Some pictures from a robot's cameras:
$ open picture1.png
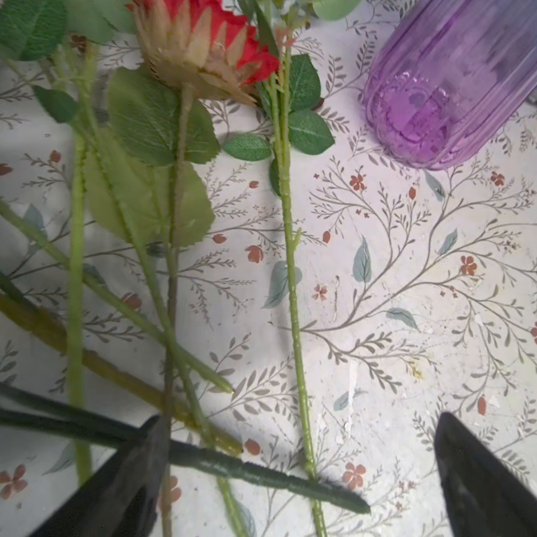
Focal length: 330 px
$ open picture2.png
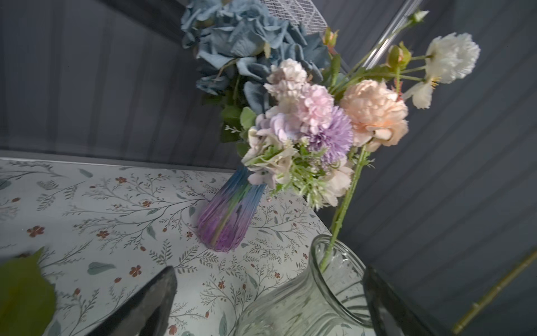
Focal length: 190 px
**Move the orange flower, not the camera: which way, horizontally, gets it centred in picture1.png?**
left

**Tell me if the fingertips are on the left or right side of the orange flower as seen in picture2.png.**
right

